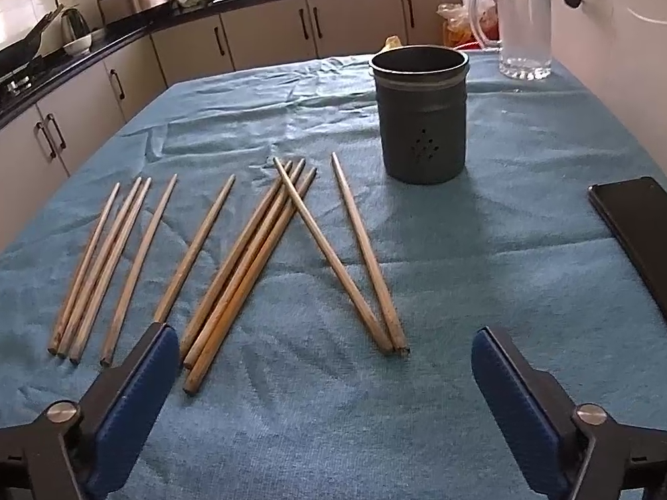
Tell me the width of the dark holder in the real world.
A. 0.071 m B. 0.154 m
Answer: A.
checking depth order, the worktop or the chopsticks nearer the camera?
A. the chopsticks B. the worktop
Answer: B.
